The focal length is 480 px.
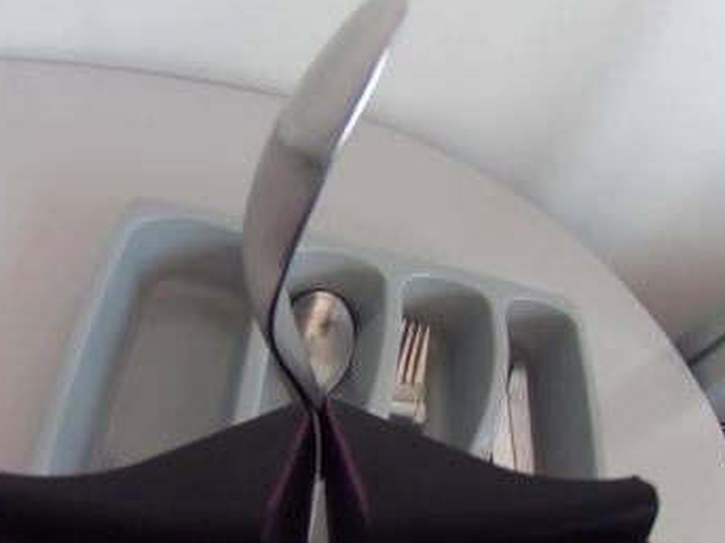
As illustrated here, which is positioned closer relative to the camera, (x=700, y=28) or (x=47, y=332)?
(x=47, y=332)

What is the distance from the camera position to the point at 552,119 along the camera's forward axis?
0.468 metres

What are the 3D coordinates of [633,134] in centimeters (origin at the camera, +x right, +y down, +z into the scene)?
(30.9, -15.6, 47.0)

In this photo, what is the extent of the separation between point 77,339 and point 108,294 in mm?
31

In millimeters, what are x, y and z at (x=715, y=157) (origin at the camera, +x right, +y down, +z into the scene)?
(448, -145, 475)

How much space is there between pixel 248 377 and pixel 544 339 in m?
0.196

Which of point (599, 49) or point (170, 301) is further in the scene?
point (599, 49)

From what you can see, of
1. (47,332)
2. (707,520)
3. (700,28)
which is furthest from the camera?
(700,28)

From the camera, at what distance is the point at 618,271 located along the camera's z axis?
66.1 cm

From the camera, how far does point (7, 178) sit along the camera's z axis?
0.961 feet

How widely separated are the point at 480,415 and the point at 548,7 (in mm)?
357

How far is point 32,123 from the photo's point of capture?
1.092 feet

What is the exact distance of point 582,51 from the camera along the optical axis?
401 millimetres

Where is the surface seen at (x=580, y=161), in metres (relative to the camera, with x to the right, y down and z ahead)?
(0.254, -0.128, 0.510)

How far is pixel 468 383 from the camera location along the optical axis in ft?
0.883

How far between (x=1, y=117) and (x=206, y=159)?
20.8cm

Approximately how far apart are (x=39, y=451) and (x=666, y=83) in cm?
59.5

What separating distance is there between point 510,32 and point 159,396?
0.414 metres

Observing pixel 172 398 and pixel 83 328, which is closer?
pixel 83 328

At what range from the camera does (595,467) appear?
0.234 metres

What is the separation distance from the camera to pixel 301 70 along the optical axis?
0.438m

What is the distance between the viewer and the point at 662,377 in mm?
370

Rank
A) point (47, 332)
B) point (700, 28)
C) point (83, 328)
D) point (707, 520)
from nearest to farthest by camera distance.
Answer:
1. point (83, 328)
2. point (47, 332)
3. point (707, 520)
4. point (700, 28)
